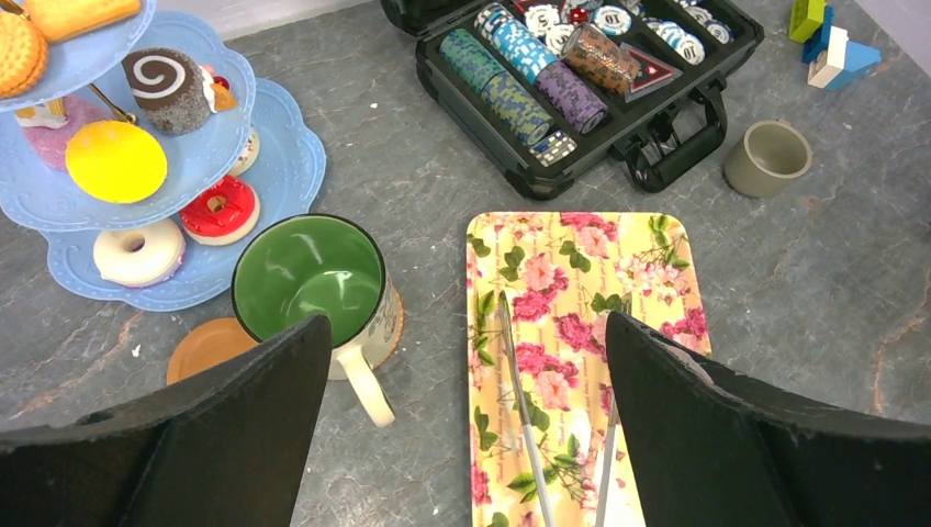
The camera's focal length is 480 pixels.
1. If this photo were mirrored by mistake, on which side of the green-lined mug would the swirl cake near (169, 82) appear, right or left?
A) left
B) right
B
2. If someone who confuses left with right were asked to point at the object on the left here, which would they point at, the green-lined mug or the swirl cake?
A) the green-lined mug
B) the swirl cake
A
